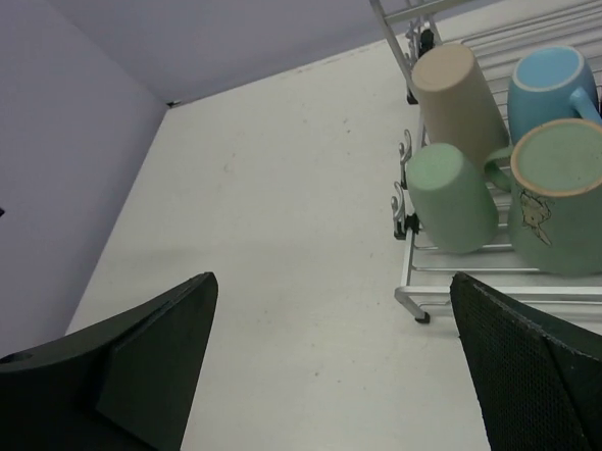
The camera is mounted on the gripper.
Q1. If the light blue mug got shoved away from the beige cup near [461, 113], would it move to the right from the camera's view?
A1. yes

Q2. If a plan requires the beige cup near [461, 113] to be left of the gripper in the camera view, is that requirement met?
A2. no

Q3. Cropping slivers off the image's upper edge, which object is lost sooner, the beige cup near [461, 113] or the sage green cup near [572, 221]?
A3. the beige cup

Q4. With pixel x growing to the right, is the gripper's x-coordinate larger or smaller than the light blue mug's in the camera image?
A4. smaller

